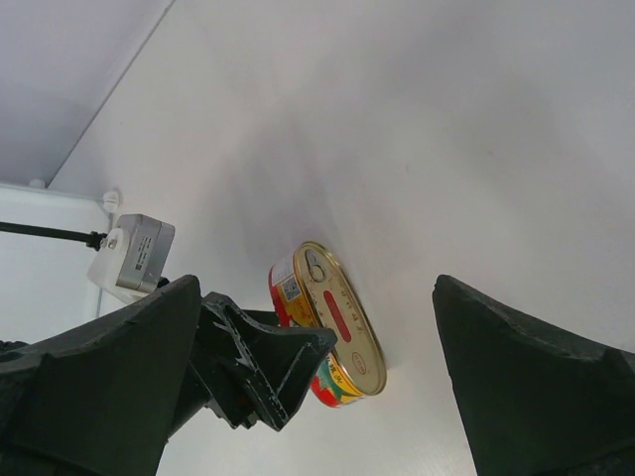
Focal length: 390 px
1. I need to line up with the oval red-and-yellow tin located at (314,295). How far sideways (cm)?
0.3 left
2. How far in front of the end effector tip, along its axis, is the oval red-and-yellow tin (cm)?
8.6
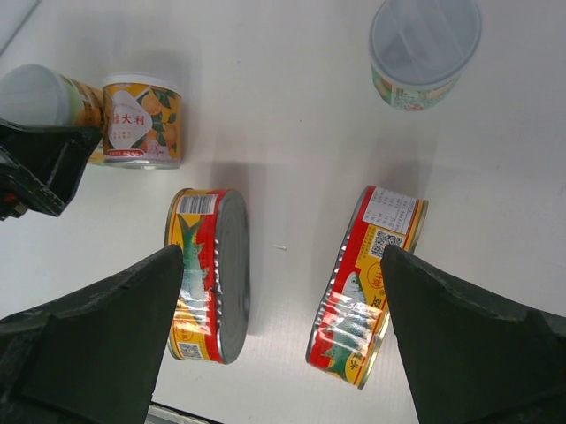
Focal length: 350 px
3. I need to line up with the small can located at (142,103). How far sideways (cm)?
11.5 left
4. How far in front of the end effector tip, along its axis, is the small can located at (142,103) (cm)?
16.7
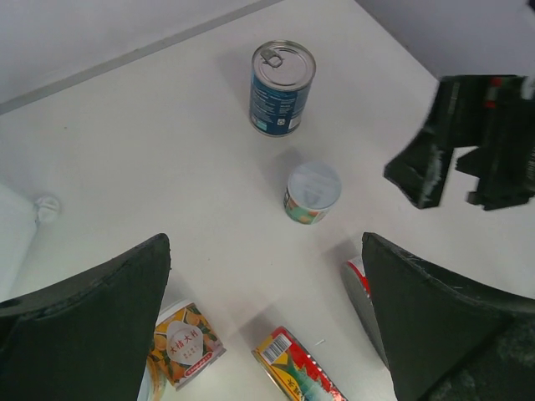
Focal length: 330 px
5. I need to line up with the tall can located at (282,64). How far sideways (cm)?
2.1 right
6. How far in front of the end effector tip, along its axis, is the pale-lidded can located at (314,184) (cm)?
19.7
